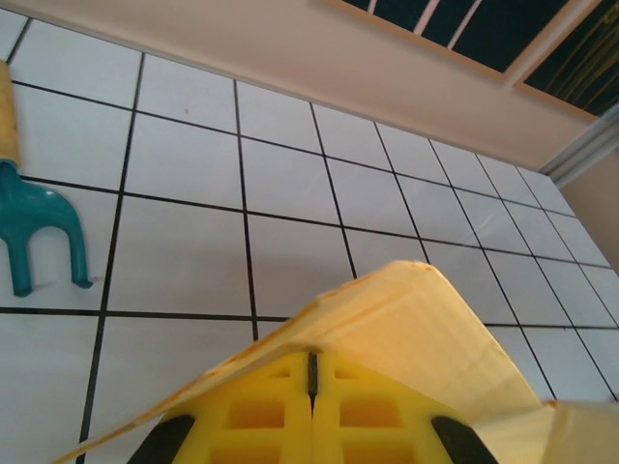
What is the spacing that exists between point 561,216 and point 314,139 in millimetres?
454

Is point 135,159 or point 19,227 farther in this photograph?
point 135,159

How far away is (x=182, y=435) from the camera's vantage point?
0.191 feet

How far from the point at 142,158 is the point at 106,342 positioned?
16.1 cm

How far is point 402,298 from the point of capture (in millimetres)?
87

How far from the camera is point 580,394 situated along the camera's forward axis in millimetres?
386

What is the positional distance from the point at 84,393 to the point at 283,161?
0.882ft

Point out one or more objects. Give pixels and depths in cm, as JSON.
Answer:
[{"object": "teal garden fork", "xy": [34, 222], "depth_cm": 24.7}, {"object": "box", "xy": [426, 319], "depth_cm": 9.0}]

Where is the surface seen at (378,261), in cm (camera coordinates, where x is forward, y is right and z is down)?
(37.3, 6.9, 2.7)

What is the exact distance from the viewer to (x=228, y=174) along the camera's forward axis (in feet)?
1.163

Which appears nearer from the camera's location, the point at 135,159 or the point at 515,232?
the point at 135,159

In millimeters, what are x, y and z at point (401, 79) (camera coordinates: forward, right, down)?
(526, 130, -214)

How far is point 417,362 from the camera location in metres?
0.094

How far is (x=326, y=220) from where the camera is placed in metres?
0.374

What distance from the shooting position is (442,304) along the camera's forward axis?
88mm

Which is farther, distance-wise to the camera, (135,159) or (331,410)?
(135,159)

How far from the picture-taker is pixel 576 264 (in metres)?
0.548

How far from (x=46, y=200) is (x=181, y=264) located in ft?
0.321
